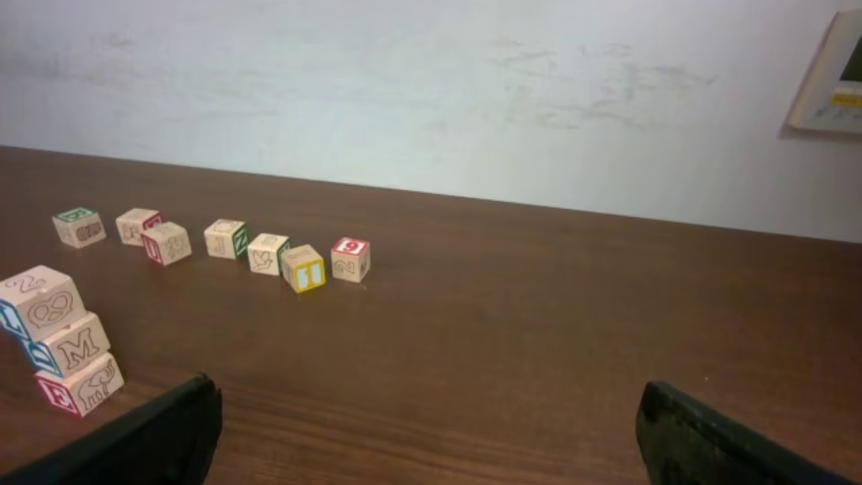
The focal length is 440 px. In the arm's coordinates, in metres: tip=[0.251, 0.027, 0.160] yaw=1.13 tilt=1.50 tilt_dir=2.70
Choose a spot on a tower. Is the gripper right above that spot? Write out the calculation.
Tower: pixel (61, 342)
Where the gripper would land: below the image
Error right in the image ≈ -0.216 m
Error up in the image ≈ 0.130 m
Image right, in the arm's axes = (cos(yaw), sin(yaw)) = (cos(1.13), sin(1.13)) = (0.427, 0.904)
Image up, in the arm's axes = (-sin(yaw), cos(yaw)) = (-0.904, 0.427)
Move = error right × image right + error up × image up = -0.216 × (0.427, 0.904) + 0.130 × (-0.904, 0.427) = (-0.210, -0.140) m
New position = tip + move = (0.251, 0.027) + (-0.210, -0.140) = (0.041, -0.113) m
Length of the move = √((-0.210)² + (-0.140)²) = 0.252 m
Lined up (within 0.02 m)? 0.252 ≥ 0.02, so no
